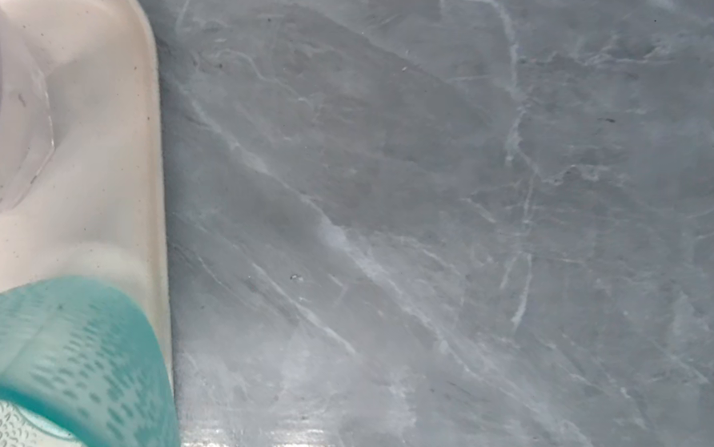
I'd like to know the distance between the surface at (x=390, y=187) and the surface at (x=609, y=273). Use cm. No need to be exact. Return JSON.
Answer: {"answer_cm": 9}
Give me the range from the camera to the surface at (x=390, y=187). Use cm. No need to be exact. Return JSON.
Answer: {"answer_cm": 23}
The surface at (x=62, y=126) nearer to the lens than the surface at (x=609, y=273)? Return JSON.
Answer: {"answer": true}
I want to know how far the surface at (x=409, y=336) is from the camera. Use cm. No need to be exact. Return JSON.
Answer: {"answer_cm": 23}
